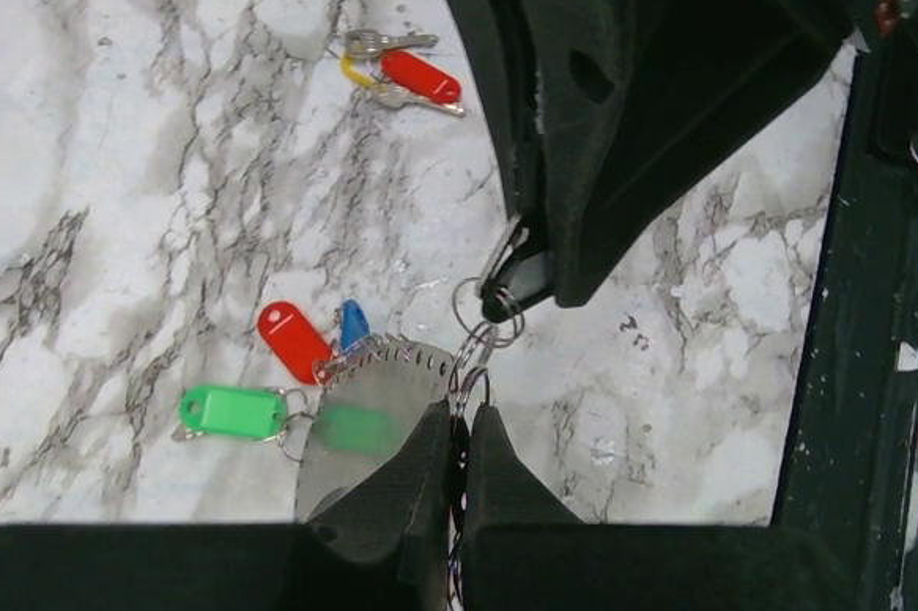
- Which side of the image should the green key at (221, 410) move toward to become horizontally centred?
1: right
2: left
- 1
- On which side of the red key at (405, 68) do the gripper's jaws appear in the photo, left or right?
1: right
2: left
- 1
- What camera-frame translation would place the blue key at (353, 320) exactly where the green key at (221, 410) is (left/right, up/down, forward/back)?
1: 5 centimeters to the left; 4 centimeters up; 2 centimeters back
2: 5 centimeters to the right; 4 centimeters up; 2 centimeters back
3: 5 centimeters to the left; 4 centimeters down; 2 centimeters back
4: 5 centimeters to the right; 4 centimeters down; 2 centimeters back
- 3
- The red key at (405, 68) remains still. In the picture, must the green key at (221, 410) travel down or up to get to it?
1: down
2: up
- 2
